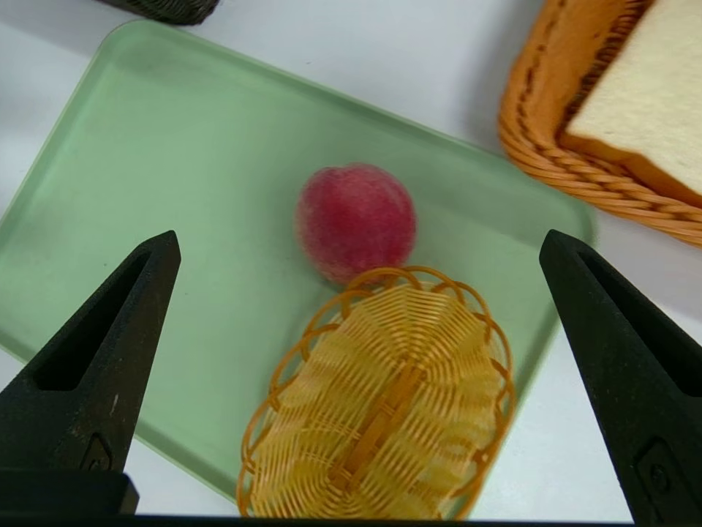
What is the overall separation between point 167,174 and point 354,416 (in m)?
0.22

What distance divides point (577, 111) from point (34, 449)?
1.062ft

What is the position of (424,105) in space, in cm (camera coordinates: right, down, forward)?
(5.0, -10.8, 32.9)

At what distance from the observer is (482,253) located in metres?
0.31

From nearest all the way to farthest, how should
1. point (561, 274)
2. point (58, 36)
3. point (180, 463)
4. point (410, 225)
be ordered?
point (561, 274)
point (410, 225)
point (180, 463)
point (58, 36)

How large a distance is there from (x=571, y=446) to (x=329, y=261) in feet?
0.58

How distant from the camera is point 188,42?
0.35 meters

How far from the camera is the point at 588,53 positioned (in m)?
0.30

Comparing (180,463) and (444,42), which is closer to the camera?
(180,463)

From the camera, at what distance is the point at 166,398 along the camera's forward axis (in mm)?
312

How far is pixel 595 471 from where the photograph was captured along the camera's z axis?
0.28 m

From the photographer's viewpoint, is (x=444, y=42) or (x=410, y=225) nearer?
(x=410, y=225)

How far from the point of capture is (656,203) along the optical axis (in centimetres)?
21.8

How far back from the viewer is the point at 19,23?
0.38 metres

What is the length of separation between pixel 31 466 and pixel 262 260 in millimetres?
266

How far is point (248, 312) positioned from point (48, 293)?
0.515ft

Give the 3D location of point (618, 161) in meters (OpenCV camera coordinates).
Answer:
(0.152, -0.059, 0.282)

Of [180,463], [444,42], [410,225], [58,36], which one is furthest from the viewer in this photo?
[58,36]

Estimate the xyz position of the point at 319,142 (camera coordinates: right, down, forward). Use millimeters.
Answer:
(-23, -85, 331)

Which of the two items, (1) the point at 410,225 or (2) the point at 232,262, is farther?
(2) the point at 232,262

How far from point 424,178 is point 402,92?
0.07 meters

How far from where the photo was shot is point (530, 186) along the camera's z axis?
1.016ft

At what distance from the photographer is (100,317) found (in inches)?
3.37
